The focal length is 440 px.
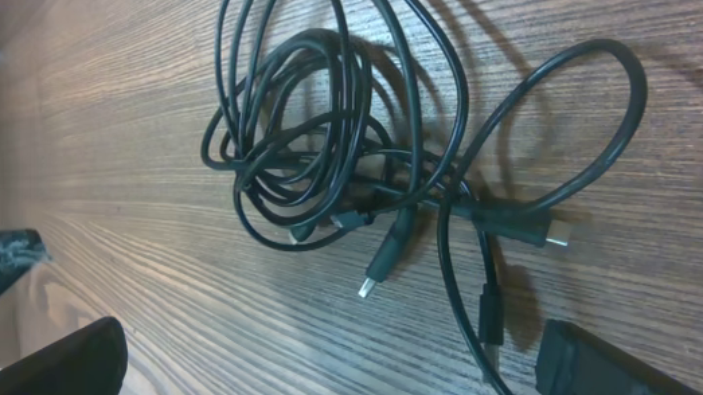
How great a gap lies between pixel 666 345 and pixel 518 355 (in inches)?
1.76

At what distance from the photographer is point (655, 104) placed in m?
0.122

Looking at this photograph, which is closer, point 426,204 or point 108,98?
point 426,204

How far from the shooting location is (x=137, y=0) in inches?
12.47

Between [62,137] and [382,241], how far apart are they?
43.9cm

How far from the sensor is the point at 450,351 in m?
0.174

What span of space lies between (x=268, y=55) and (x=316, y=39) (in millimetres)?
34

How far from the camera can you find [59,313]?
1.768ft

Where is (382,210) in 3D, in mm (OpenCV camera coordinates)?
(12, 5, 173)

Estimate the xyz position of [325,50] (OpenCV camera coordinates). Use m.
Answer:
(-0.011, -0.061, 0.179)

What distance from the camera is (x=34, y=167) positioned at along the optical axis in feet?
1.807

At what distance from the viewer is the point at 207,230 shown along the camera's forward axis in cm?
28.3

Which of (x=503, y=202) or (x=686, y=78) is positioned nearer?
(x=686, y=78)

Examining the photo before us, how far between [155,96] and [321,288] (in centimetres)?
20.0

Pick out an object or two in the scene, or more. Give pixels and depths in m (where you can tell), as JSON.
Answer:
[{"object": "silver-tipped plug", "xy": [373, 282], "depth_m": 0.191}, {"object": "cables", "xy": [331, 157]}]

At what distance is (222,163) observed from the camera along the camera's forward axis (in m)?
0.226

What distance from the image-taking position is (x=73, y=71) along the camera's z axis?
1.387 feet

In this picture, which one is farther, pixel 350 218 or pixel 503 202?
pixel 350 218
